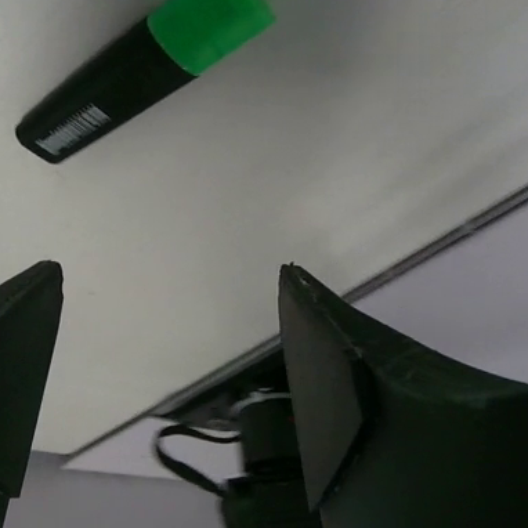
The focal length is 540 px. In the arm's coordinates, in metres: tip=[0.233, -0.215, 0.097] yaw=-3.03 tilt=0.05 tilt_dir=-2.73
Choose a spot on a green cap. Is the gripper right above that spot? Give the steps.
Green cap: at (220, 11)
Where the gripper would land: (164, 105)
Gap right in the picture ~ 0.018 m
Gap up in the picture ~ 0.038 m
Picture right, in the arm's axes = (cos(yaw), sin(yaw)) = (cos(-3.03), sin(-3.03)) = (-0.994, -0.111)
Picture up, in the arm's axes = (-sin(yaw), cos(yaw)) = (0.111, -0.994)
Move = gap right * picture right + gap up * picture up = 0.018 * (-0.994, -0.111) + 0.038 * (0.111, -0.994) = (-0.014, -0.040) m
Goal = tip + move = (0.233, -0.215) + (-0.014, -0.040) = (0.219, -0.255) m
Length of the move = sqrt((-0.014)**2 + (-0.040)**2) = 0.042 m
Lined up (within 0.02 m)? 0.042 >= 0.02, so no
